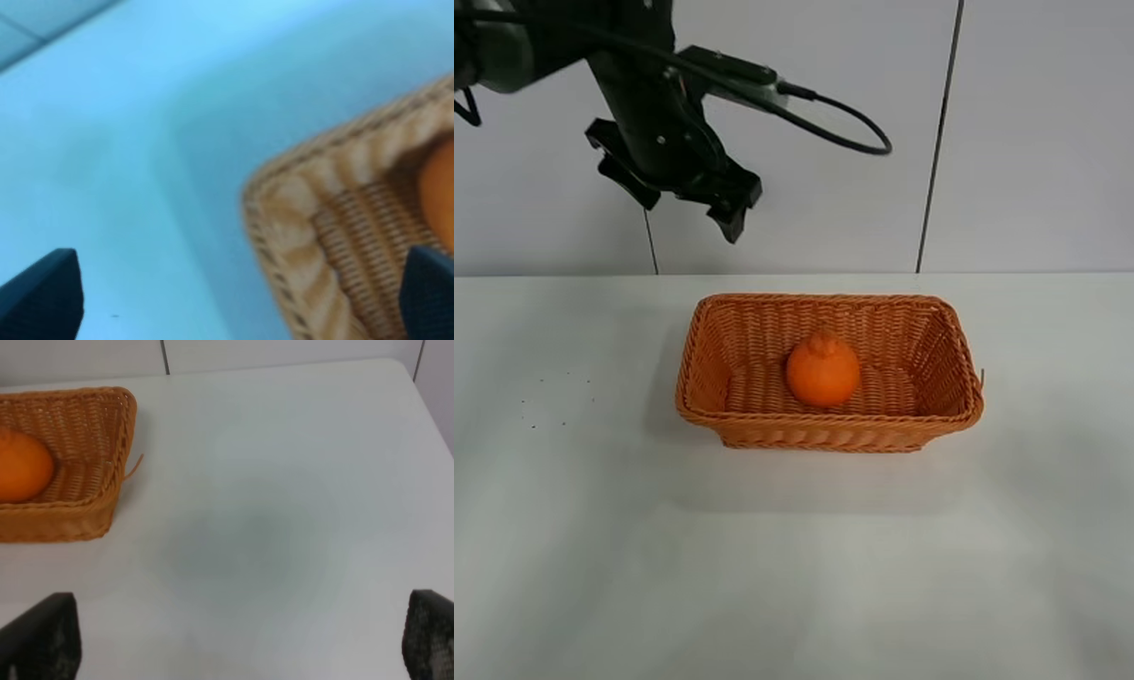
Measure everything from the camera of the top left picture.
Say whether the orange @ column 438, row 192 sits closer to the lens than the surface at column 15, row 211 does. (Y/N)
Y
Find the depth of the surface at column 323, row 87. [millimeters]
That's 283 millimeters.
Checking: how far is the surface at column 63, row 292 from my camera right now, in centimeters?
Maybe 9.6 centimeters.
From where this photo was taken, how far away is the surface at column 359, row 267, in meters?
I'd say 0.262 meters.
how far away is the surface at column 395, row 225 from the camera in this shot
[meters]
Looks like 0.262 meters.
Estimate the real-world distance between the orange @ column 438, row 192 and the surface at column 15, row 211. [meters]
roughly 0.348 meters
